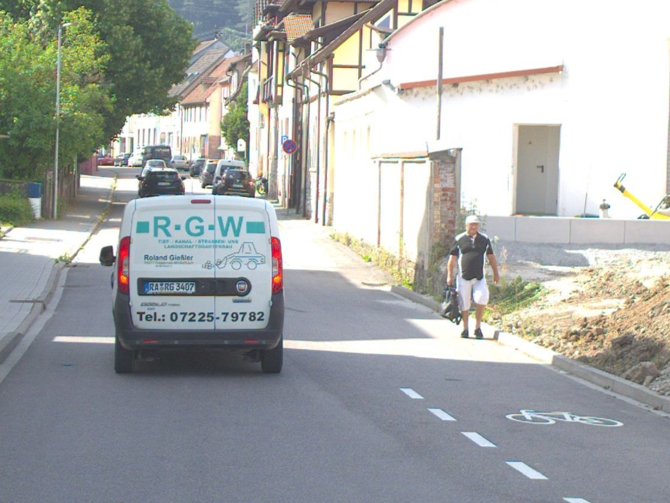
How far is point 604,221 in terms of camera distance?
122ft

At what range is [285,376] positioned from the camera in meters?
21.0

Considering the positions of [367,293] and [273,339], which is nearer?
[273,339]

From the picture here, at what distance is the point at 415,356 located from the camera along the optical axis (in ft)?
80.5

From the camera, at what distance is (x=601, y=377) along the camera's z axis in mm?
22644

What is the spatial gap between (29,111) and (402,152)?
2288cm

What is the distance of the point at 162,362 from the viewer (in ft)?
68.6

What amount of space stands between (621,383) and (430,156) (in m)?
18.5

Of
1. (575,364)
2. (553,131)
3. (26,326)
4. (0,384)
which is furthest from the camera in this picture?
(553,131)

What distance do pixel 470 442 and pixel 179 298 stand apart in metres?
5.43

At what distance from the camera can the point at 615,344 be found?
25599 mm

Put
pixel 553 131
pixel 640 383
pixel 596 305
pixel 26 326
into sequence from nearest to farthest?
1. pixel 640 383
2. pixel 26 326
3. pixel 596 305
4. pixel 553 131

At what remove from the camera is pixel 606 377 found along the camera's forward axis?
22.5m

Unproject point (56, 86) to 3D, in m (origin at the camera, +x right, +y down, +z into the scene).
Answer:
(-9.41, -5.53, 69.21)

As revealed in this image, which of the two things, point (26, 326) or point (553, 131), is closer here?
point (26, 326)

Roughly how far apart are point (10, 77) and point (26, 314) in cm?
3868

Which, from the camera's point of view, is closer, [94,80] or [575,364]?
[575,364]

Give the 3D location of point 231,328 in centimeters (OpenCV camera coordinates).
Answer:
(-103, 77, 2045)

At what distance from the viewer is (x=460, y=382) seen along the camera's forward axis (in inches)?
838

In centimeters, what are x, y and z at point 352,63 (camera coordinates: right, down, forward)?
(62, -640, 7041)

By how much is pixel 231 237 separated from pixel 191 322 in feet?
3.06

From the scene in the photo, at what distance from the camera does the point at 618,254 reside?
121 ft

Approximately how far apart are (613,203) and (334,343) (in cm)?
2107
